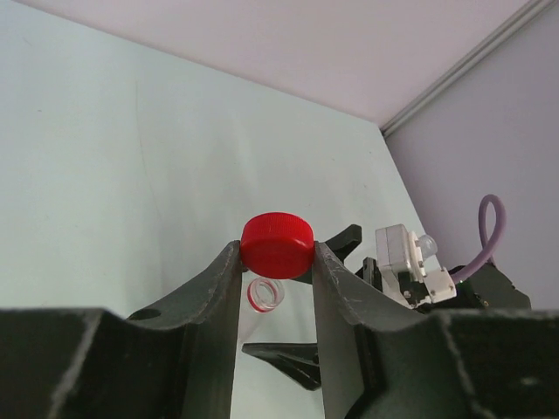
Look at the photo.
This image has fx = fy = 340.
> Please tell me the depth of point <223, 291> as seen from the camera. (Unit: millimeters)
It's about 97mm away.
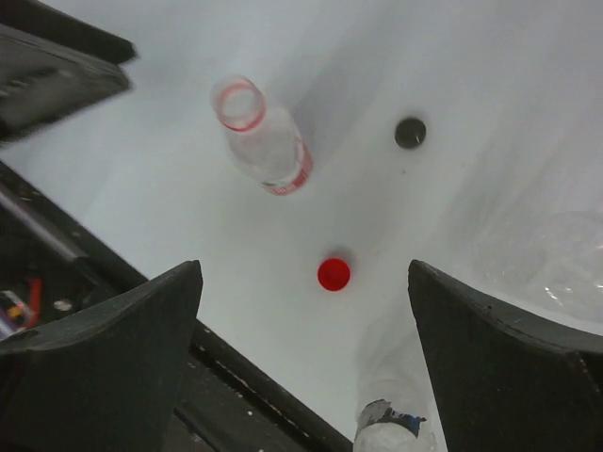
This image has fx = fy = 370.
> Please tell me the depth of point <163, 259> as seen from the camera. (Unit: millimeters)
It's about 411mm away.
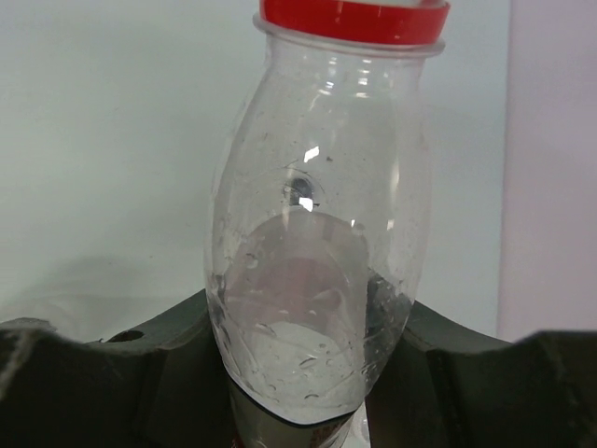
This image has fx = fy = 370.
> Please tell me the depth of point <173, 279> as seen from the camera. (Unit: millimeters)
It's about 336mm away.
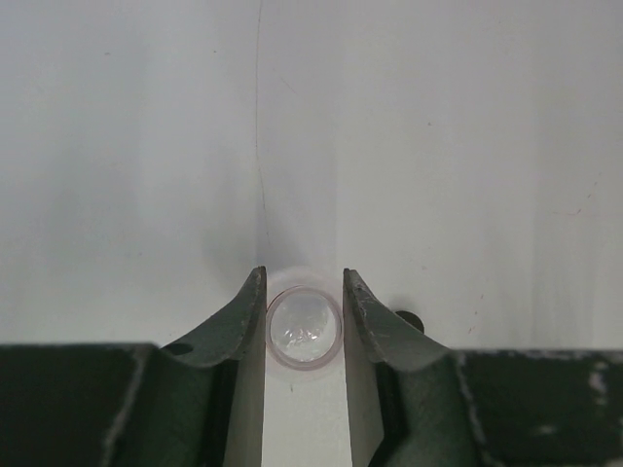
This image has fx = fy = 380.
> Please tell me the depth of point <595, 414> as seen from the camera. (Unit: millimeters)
It's about 31mm away.
